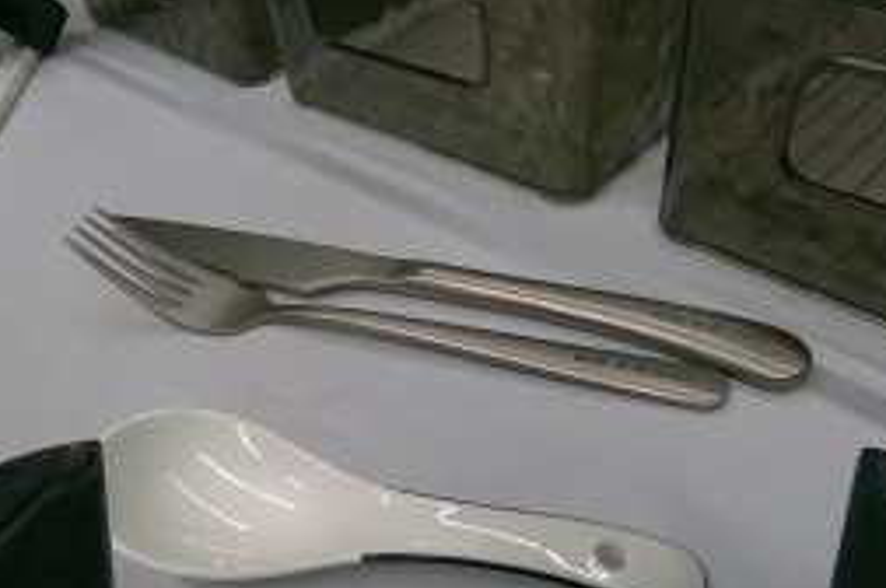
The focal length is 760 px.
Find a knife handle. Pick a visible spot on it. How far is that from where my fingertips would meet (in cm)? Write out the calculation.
Where the fingertips would meet: pixel (451, 454), depth ≈ 11.2 cm
Knife handle: pixel (733, 344), depth ≈ 19.0 cm
Forward = object depth - fingertip depth = 19.0 - 11.2 = 7.8 cm
Right of the fingertips ≈ 7.7 cm
Down from the fingertips ≈ -2.3 cm
Total distance = sqrt(forward^2 + right^2 + down^2) = sqrt(7.8^2 + 7.7^2 + (-2.3)^2) = 11.2 cm
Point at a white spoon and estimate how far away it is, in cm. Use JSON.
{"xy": [229, 505], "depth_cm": 17.6}
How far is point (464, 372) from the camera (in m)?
0.203
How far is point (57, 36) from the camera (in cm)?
38.4
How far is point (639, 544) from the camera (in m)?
0.156
